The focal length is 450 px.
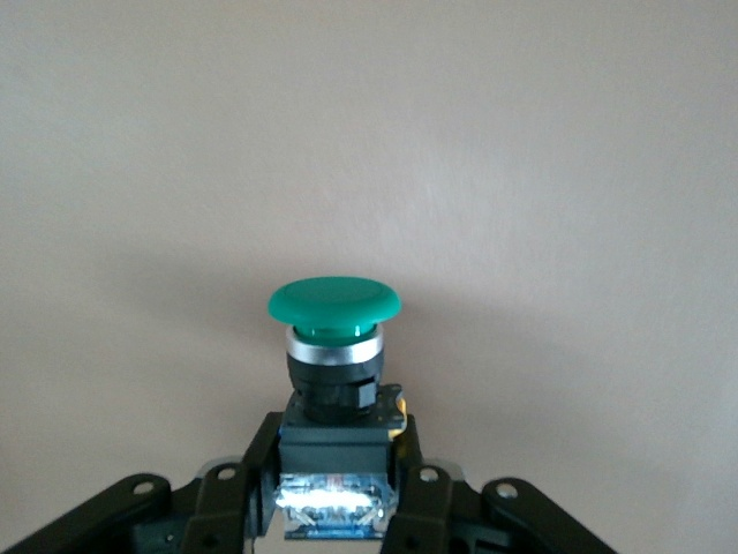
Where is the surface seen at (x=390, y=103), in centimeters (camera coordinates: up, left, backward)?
(8.7, -0.9, -22.2)

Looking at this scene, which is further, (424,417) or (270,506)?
(424,417)

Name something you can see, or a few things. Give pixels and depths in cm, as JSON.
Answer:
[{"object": "button", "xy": [336, 369], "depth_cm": 12.6}]

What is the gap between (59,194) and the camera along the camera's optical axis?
236mm

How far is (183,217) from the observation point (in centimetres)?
23.2

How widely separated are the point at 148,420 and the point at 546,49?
11.04 inches

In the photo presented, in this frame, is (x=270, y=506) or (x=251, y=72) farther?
(x=251, y=72)

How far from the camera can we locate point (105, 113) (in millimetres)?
232

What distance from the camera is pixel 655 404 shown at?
222 mm

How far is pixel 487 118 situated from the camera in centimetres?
21.9

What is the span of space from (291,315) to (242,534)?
56mm

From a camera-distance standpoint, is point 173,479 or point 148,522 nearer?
point 148,522

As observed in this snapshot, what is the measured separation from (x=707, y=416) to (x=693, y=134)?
0.455 ft

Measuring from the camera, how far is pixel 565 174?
0.715 ft

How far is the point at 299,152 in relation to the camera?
22.6cm

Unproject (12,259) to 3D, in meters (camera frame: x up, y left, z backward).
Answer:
(0.011, 0.196, -0.240)

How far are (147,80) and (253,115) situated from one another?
0.195 ft

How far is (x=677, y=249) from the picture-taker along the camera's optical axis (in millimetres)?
217
